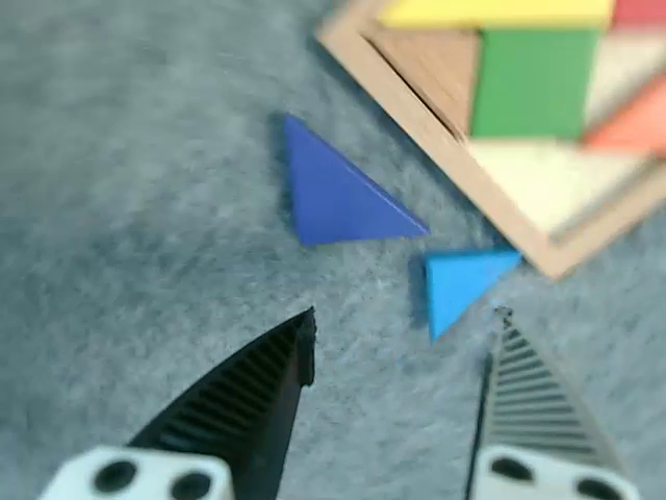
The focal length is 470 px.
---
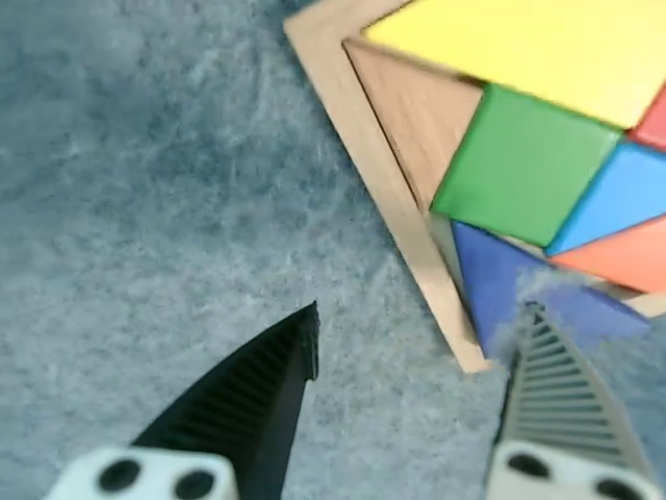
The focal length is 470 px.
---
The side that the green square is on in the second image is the right.
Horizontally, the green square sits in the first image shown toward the right.
